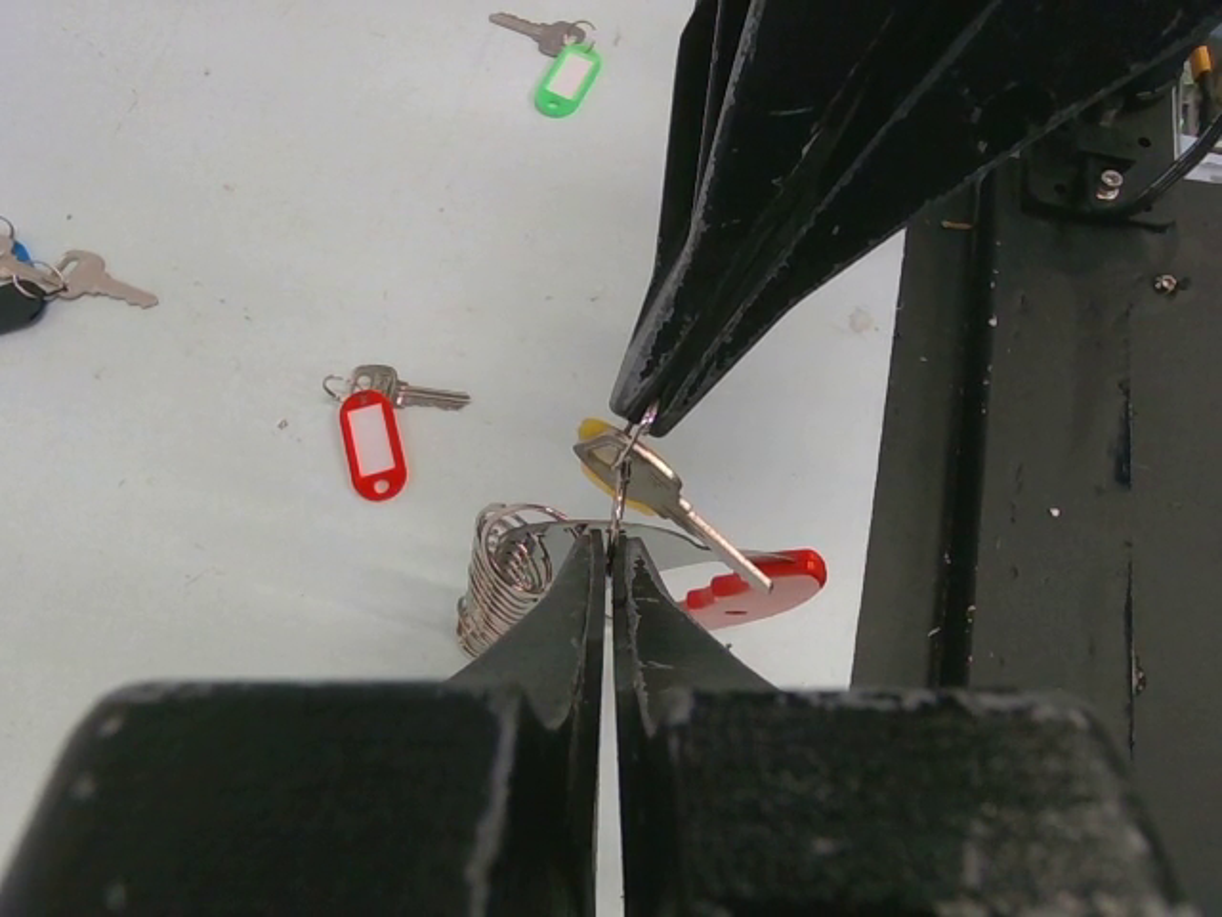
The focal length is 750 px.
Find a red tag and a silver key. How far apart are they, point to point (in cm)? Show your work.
Red tag: pixel (367, 415), depth: about 31.1 cm
Silver key: pixel (83, 268), depth: about 34.0 cm
Difference across the image: about 15.8 cm
Depth difference = 34.0 - 31.1 = 2.9 cm
Distance = sqrt(difference across the image^2 + depth difference^2) = sqrt(15.8^2 + 2.9^2) = 16.1 cm
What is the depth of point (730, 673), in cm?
8.2
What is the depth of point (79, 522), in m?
0.298
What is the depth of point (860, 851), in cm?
3.1
